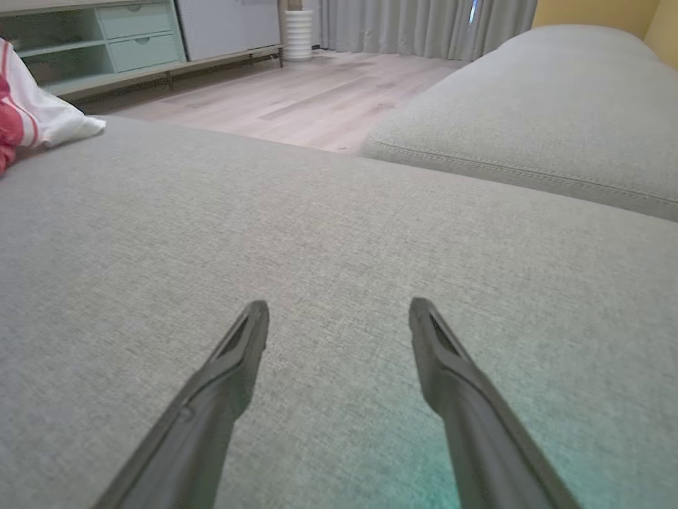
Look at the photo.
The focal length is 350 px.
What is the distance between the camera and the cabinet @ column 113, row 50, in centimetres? around 178.5 centimeters
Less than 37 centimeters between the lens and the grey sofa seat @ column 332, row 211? yes
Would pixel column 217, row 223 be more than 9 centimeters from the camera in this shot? yes
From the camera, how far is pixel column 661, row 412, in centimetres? around 11.2 centimeters
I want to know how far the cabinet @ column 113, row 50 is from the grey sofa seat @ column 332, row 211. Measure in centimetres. around 218.2 centimeters
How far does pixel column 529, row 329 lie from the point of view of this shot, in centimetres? around 14.2 centimeters
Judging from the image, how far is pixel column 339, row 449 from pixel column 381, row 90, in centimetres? around 237.5 centimeters
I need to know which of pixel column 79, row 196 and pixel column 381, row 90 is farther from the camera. pixel column 381, row 90
